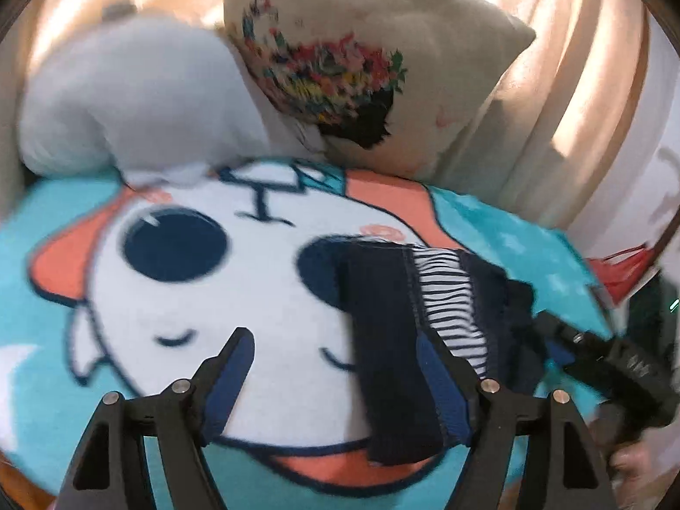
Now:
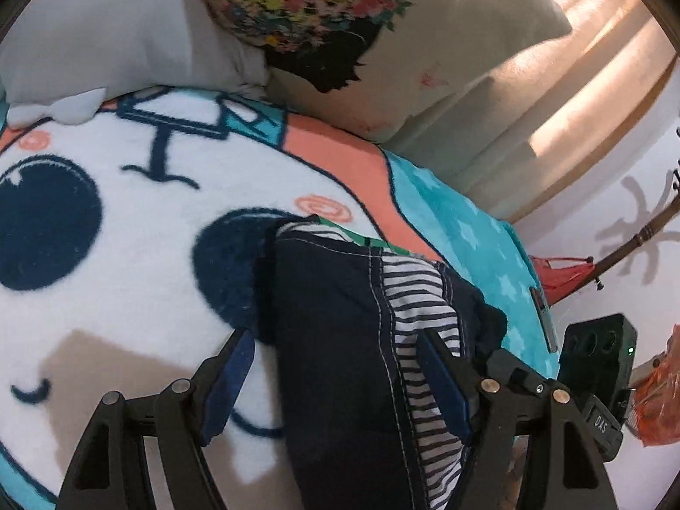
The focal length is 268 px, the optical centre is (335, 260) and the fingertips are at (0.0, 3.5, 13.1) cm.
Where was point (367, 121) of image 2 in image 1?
[408, 165]
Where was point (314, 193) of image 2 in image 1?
[373, 222]
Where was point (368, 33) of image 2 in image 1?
[386, 99]
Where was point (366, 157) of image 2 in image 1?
[412, 193]
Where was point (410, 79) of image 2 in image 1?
[427, 125]
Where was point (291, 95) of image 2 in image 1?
[345, 155]
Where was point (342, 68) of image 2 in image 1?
[376, 129]
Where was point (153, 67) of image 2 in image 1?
[241, 147]
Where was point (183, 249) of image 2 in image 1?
[290, 260]
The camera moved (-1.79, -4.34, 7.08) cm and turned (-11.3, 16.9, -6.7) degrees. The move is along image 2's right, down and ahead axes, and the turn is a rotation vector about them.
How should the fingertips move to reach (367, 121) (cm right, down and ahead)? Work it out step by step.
In image 1: (408, 165)
Lens distortion: too large to triangulate
Depth by eye: about 27.4 cm
Right of the camera: about 3.6 cm
Down from the camera: about -15.8 cm
From the fingertips = (right, down, depth) - fingertips = (3.6, -15.8, 27.4) - (0.0, 3.5, 13.1) = (3.6, -19.3, 14.3) cm
Would closing now pinch that exact spot? no
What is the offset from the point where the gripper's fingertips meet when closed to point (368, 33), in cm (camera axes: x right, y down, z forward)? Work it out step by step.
In image 1: (386, 99)
Lens distortion: too large to triangulate
Depth by eye: about 15.4 cm
Right of the camera: about 2.6 cm
Down from the camera: about -18.0 cm
From the fingertips = (right, down, depth) - fingertips = (2.6, -18.0, 15.4) - (0.0, 3.5, 13.1) = (2.6, -21.5, 2.3) cm
Would closing now pinch that exact spot? no
